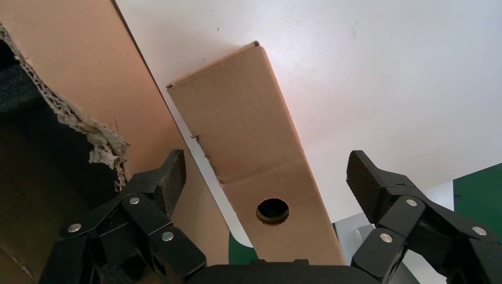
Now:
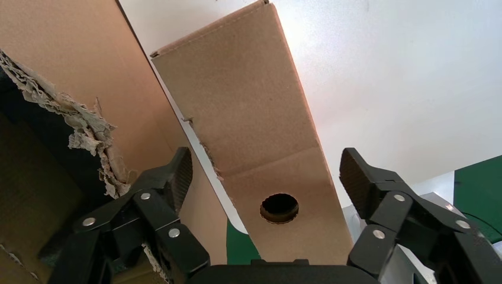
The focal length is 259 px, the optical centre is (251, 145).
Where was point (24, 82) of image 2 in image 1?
[59, 107]
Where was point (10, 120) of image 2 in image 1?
[28, 139]
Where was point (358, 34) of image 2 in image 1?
[347, 57]
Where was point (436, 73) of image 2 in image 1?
[422, 90]
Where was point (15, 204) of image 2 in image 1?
[28, 218]
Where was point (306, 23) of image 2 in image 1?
[299, 48]
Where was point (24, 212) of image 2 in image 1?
[36, 225]
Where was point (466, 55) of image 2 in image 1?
[448, 74]
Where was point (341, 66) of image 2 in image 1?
[333, 86]
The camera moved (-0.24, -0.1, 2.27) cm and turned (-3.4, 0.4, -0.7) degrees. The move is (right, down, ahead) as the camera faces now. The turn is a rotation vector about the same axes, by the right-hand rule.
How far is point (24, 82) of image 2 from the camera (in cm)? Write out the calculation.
In image 1: (59, 107)
Lens distortion: small
Corrected for the turn = (59, 107) rotated by (3.4, -0.4, 0.7) degrees = (55, 88)
Parallax in x = 55 - 24 = 31 px
Pixels from centre = 55 - 251 = -196 px
Depth = (focal length · move right - pixels from centre · move ahead) / parallax = (259 · (-0.24) - (-196) · 2.27) / 31 = (-62.16 - (-444.92)) / 31 = 382.76 / 31 = 12.3 cm
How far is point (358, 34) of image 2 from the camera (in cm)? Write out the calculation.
In image 1: (347, 57)
Lens distortion: small
Corrected for the turn = (347, 57) rotated by (3.4, -0.4, 0.7) degrees = (348, 41)
Parallax in x = 348 - 358 = -10 px
Pixels from centre = 348 - 251 = 97 px
Depth = (focal length · move right - pixels from centre · move ahead) / parallax = (259 · (-0.24) - 97 · 2.27) / (-10) = (-62.16 - 220.19) / (-10) = -282.35 / (-10) = 28.2 cm
